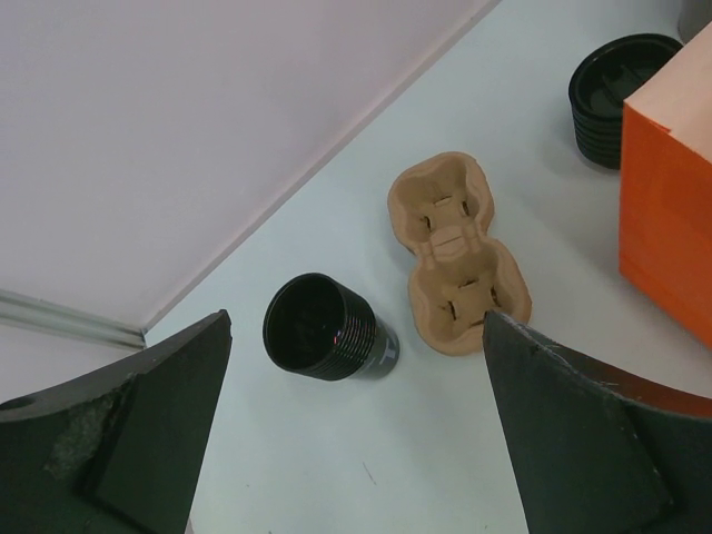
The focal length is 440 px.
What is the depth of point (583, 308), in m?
0.408
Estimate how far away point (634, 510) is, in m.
0.070
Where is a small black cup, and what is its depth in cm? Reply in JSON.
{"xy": [323, 333], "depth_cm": 44.9}
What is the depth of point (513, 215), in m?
0.474
